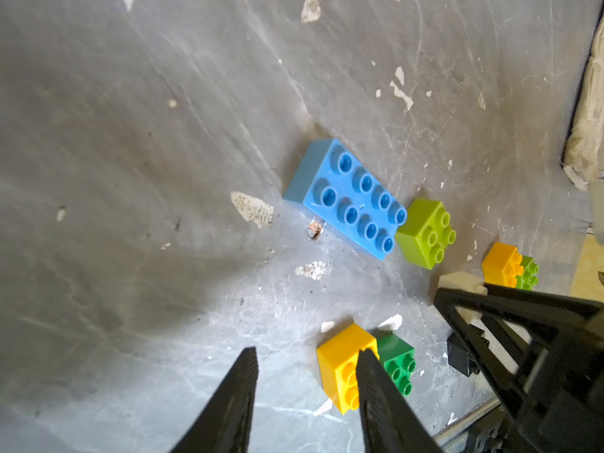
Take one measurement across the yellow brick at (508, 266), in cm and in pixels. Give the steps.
Real size ≈ 3.9 cm
Opposite edges: (483, 260), (523, 270)
Size in pixels = sqrt((523 - 483)^2 + (270 - 260)^2) = 41 px
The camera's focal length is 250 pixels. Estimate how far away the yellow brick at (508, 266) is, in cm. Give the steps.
Depth = focal length * real size / size in pixels = 250 * 3.9 / 41 = 23.8 cm
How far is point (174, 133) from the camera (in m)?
0.09
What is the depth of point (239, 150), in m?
0.11
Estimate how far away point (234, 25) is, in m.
0.10
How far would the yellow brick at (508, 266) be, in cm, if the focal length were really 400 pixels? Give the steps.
Depth = focal length * real size / size in pixels = 400 * 3.9 / 41 = 38.0 cm
